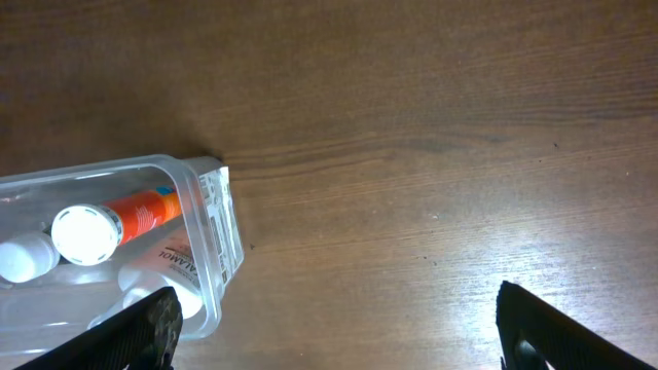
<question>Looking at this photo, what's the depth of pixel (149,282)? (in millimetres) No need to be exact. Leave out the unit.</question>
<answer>227</answer>
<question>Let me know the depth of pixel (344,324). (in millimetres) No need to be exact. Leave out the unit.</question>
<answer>336</answer>
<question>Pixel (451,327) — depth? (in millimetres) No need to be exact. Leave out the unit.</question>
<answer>328</answer>
